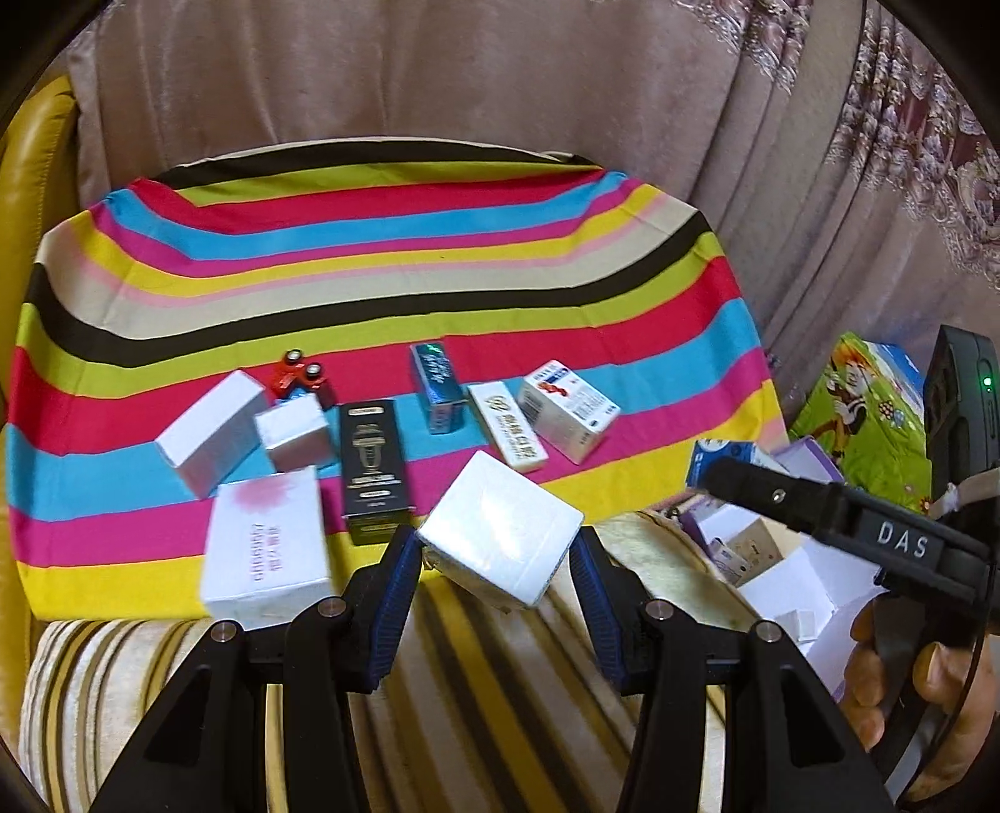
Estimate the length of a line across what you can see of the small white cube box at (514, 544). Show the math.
Actual span ≈ 3.9 cm
Opposite edges: (441, 499), (555, 570)
Apparent span = √((555 - 441)² + (570 - 499)²) = 134 px
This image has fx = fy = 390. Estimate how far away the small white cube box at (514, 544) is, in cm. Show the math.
Depth = focal length × actual span / apparent span = 390 × 3.9 / 134 = 11.4 cm
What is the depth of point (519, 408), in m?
0.292
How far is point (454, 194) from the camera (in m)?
0.556
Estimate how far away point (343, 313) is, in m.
0.362
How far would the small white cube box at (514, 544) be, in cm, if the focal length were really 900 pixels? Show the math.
Depth = focal length × actual span / apparent span = 900 × 3.9 / 134 = 26.2 cm
